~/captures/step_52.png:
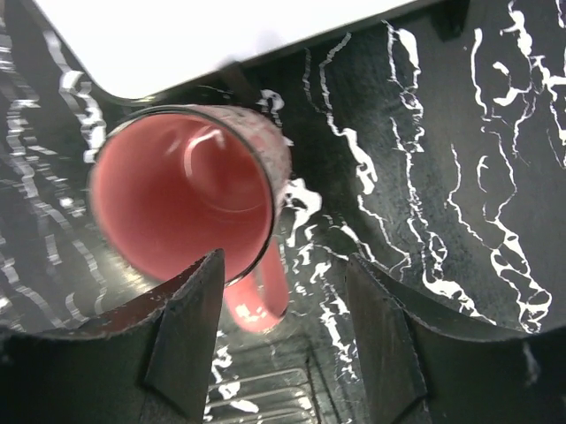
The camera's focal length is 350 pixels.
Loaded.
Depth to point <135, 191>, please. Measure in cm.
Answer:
It's 17.6 cm away.
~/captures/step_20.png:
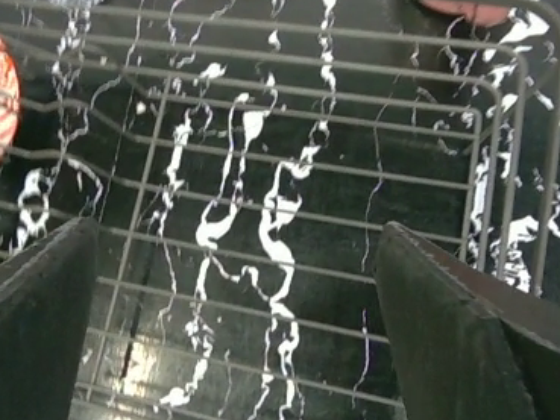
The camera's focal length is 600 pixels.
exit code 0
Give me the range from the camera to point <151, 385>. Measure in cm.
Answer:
Estimated at 36.4 cm.
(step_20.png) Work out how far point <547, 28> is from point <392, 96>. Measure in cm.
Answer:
That's roughly 10.5 cm.
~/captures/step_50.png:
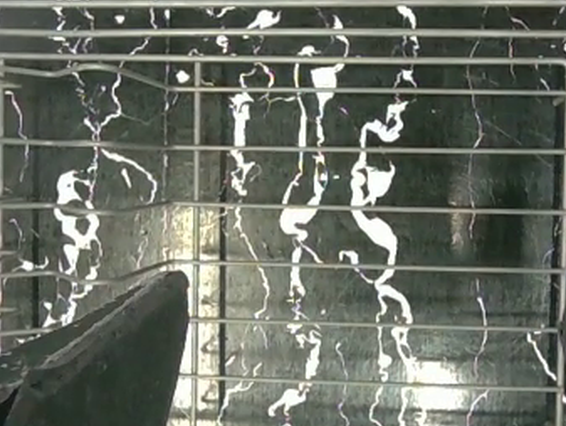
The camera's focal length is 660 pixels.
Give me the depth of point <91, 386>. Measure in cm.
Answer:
It's about 10.7 cm away.
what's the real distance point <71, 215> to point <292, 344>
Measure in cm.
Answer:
It comes to 14.7 cm.
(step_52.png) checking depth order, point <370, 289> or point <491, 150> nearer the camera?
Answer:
Looks like point <370, 289>.
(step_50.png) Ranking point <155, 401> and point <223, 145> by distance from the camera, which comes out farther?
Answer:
Point <223, 145>, by depth.
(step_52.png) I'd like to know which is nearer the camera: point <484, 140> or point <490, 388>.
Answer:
point <490, 388>
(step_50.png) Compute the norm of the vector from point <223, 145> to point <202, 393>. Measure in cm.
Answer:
Around 14.0 cm, point to point.
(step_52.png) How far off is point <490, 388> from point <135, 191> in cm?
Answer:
Best guess: 17.0 cm.
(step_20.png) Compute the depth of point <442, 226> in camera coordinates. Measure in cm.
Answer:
I'd estimate 36.0 cm.
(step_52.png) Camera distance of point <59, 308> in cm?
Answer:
32.0 cm.
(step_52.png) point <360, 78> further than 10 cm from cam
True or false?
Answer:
true
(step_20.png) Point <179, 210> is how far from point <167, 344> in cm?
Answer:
My estimate is 8.4 cm.
